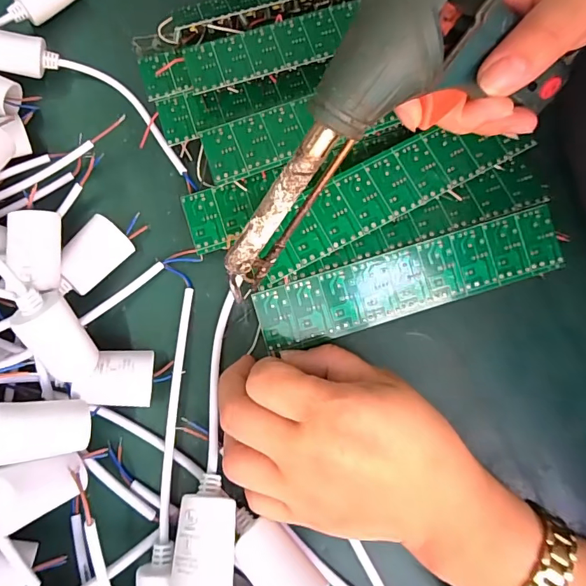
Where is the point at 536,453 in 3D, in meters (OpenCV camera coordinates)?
(0.133, 0.086, 0.286)

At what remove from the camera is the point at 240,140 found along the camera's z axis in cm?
26.5

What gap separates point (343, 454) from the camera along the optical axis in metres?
0.221

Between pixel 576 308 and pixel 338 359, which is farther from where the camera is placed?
pixel 576 308

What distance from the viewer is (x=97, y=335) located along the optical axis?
27.2cm

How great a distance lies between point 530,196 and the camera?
288 mm

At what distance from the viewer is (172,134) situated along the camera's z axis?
276 millimetres

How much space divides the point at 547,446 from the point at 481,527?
3.21 inches

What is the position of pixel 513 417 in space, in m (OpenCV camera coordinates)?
(0.122, 0.066, 0.284)

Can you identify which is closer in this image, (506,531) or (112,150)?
(506,531)

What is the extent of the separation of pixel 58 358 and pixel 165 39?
238 millimetres

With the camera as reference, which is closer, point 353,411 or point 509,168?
point 353,411

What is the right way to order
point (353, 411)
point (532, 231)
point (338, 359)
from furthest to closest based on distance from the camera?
point (532, 231) → point (338, 359) → point (353, 411)

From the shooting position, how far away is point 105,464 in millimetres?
255

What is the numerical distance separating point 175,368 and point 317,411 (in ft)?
0.307

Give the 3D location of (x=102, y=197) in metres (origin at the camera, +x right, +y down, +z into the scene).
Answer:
(-0.134, -0.068, 0.291)

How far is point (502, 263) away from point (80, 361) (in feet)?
0.821

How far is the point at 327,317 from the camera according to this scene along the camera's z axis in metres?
0.273

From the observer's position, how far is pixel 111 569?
0.242 m

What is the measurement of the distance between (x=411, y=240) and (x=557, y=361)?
10.8 cm

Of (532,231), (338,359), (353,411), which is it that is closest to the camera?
(353,411)

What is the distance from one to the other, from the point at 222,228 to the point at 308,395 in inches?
4.47

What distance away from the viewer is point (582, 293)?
29.9cm
